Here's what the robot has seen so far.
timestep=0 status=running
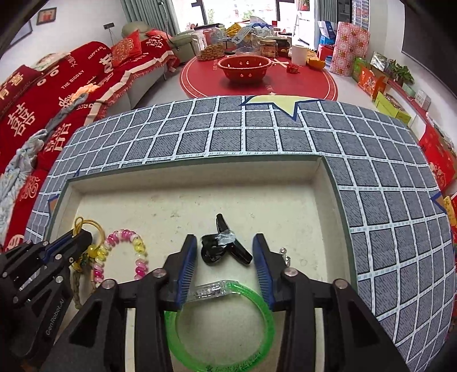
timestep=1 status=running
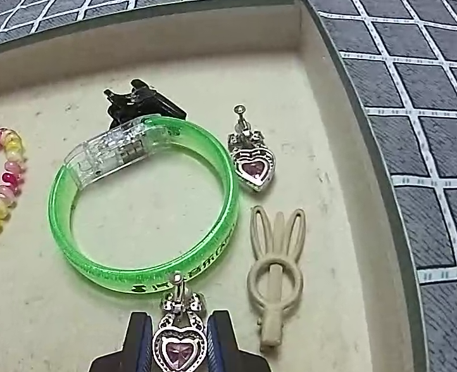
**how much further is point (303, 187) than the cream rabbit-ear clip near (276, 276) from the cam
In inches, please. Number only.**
1.0

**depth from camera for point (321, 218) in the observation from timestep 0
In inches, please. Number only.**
5.0

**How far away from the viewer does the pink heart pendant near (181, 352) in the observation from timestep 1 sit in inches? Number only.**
4.7

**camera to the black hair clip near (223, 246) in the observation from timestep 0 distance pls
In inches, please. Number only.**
4.4

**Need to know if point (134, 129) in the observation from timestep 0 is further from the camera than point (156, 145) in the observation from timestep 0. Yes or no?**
yes

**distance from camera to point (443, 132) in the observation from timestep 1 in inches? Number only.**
6.9

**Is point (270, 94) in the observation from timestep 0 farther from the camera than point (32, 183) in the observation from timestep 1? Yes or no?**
yes

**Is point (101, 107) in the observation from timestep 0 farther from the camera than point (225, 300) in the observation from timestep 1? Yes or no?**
yes

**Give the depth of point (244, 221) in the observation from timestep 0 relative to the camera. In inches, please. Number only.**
5.5

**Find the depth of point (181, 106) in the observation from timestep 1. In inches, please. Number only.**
7.4

